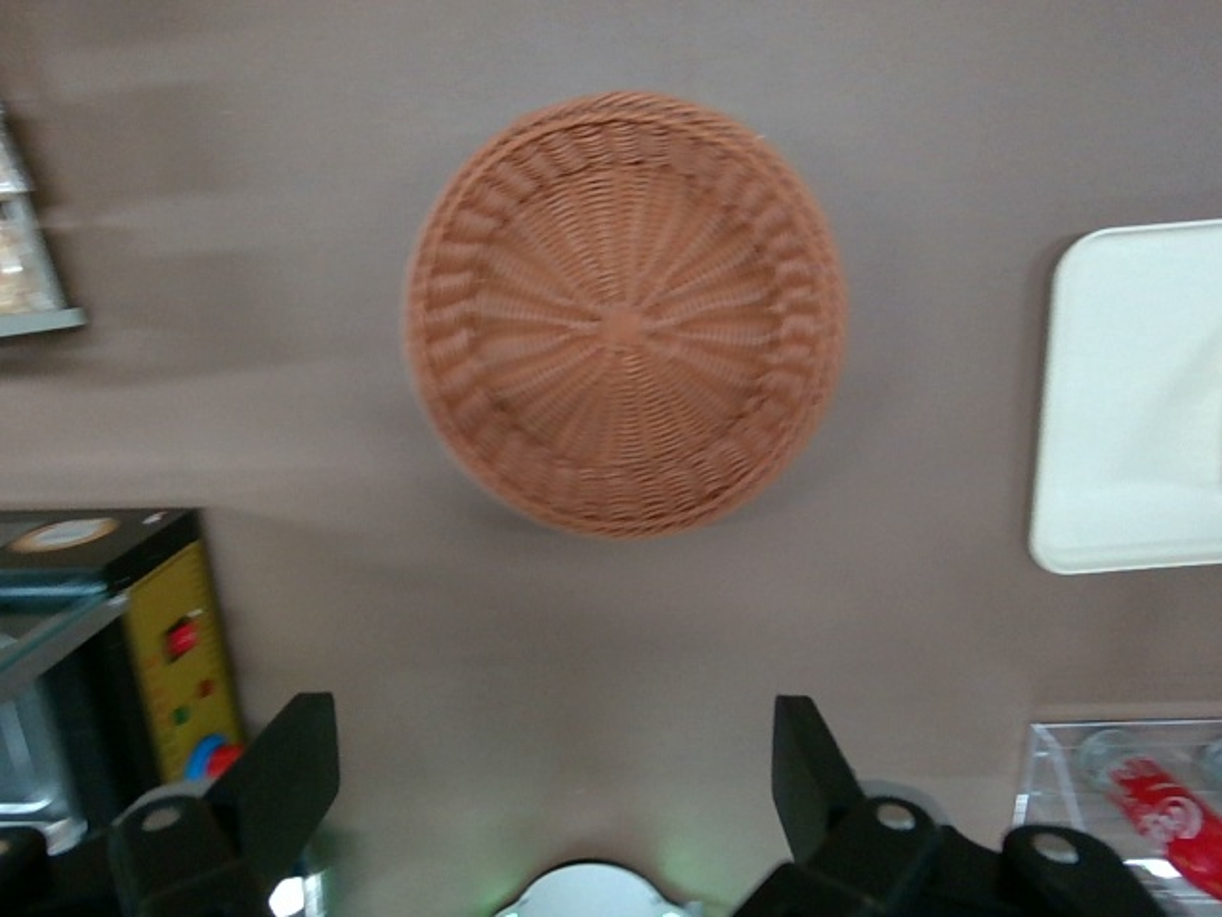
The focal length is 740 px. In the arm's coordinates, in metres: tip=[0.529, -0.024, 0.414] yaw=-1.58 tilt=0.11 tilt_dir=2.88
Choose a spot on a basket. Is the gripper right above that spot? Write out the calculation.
Basket: pixel (625, 287)
Where the gripper would land: (610, 394)
Offset right in the image ≈ 0.011 m
Offset up in the image ≈ 0.077 m
Image right, in the arm's axes = (cos(yaw), sin(yaw)) = (cos(-1.58), sin(-1.58)) = (-0.009, -1.000)
Image up, in the arm's axes = (-sin(yaw), cos(yaw)) = (1.000, -0.009)
Move = offset right * image right + offset up * image up = 0.011 * (-0.009, -1.000) + 0.077 * (1.000, -0.009) = (0.077, -0.012) m
New position = tip + move = (0.529, -0.024) + (0.077, -0.012) = (0.606, -0.036) m
Distance to move = sqrt(0.077^2 + (-0.012)^2) = 0.078 m
Lined up (within 0.02 m)? 0.078 >= 0.02, so no
